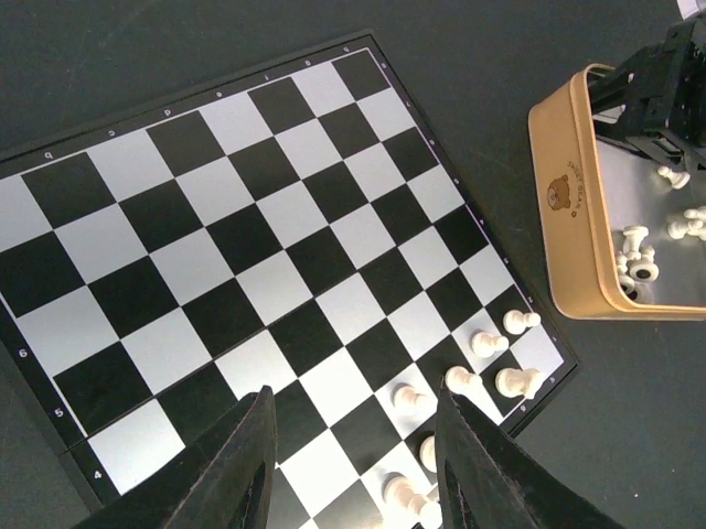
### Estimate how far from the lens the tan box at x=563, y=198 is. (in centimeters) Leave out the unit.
31.6

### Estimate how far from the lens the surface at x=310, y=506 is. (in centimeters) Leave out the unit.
22.0

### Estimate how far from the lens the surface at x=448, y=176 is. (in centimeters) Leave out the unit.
29.7

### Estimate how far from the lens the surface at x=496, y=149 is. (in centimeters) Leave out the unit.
33.8

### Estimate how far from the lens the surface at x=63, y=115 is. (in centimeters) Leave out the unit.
23.6

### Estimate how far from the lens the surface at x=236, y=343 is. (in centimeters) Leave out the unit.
22.6

